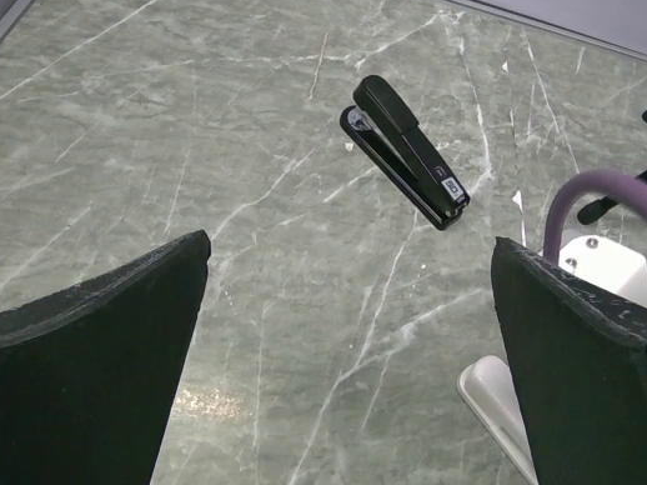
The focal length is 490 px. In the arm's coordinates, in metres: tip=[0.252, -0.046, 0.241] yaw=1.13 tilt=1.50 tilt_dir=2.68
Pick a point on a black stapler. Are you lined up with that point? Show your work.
Black stapler: pixel (382, 125)
Spot straight below the gripper: (265, 401)
Offset right in the picture ~ 0.070 m
Offset up in the picture ~ 0.229 m
Picture right, in the arm's axes = (cos(yaw), sin(yaw)) = (cos(1.13), sin(1.13)) = (0.427, 0.904)
Picture up, in the arm's axes = (-sin(yaw), cos(yaw)) = (-0.904, 0.427)
Move = offset right * picture right + offset up * picture up = 0.070 * (0.427, 0.904) + 0.229 * (-0.904, 0.427) = (-0.177, 0.161) m
New position = tip + move = (0.252, -0.046) + (-0.177, 0.161) = (0.075, 0.115) m
Length of the move = sqrt((-0.177)**2 + 0.161**2) = 0.239 m
Lined up (within 0.02 m)? 0.239 >= 0.02, so no
